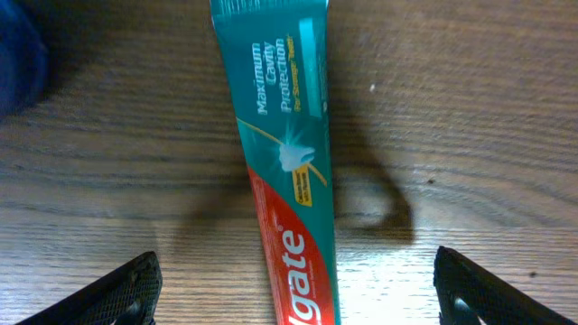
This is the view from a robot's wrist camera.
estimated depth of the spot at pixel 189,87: 9 cm
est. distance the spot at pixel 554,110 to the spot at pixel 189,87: 13 cm
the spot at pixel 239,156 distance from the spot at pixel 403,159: 6 cm
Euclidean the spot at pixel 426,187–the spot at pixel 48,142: 13 cm
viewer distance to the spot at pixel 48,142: 9 cm
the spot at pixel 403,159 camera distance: 10 cm
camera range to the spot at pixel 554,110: 10 cm
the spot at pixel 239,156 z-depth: 10 cm
